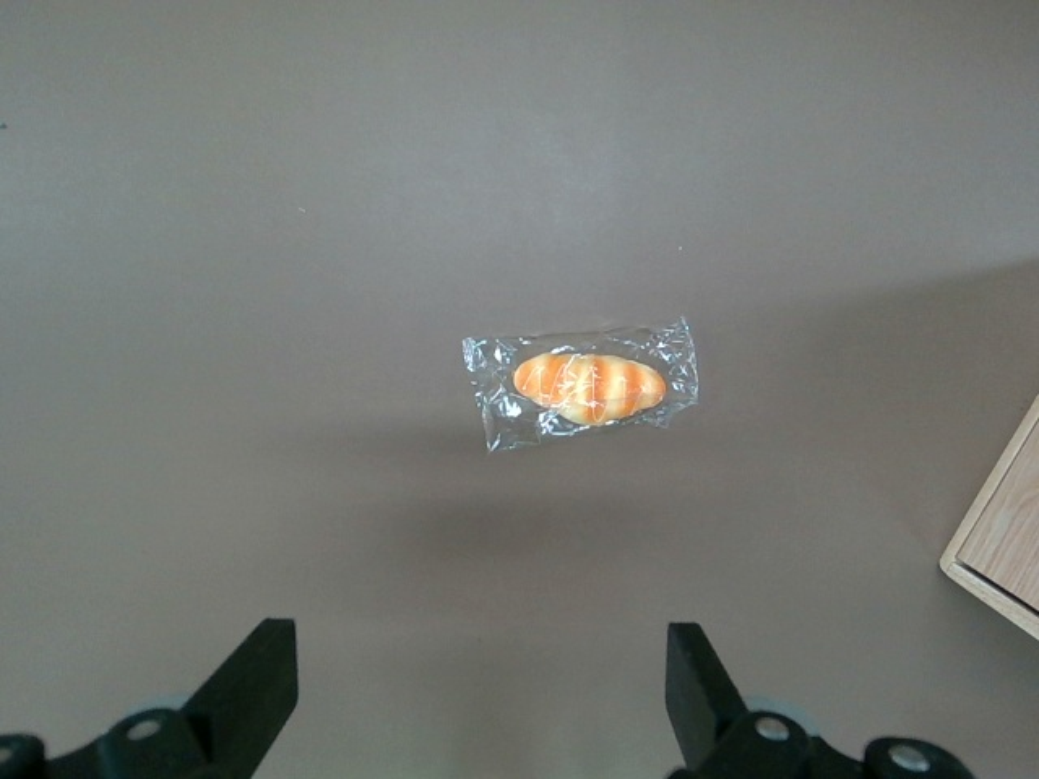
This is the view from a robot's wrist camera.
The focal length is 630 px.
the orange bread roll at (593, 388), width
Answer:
About 5.8 centimeters.
